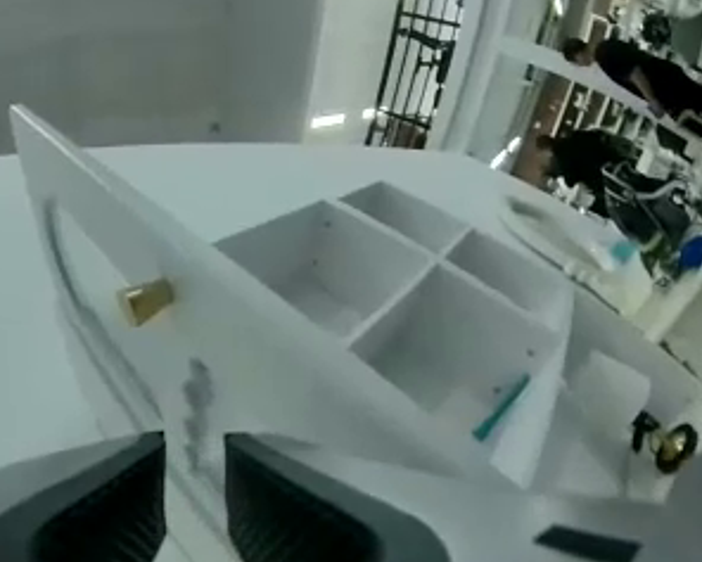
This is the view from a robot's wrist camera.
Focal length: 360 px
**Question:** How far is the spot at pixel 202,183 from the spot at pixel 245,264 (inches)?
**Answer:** It's about 32.3 inches.

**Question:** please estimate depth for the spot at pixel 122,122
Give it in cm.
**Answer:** It's roughly 402.8 centimetres from the lens.

